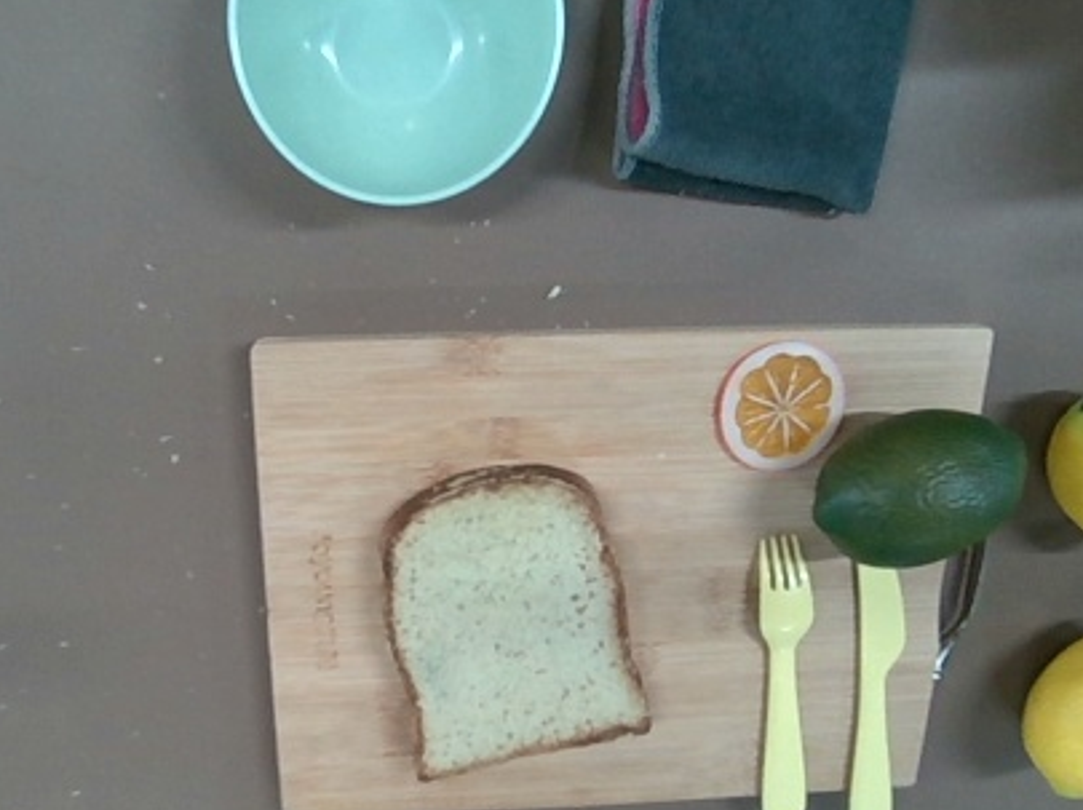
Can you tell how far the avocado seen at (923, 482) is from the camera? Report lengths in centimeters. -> 41.7 cm
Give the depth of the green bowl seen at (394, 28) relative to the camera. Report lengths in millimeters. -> 402 mm
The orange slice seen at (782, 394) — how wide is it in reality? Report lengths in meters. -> 0.057 m
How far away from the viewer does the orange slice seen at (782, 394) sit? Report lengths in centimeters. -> 45.5 cm
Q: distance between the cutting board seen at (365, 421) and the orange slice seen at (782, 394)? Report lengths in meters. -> 0.184 m
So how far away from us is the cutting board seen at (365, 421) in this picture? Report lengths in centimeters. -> 45.5 cm
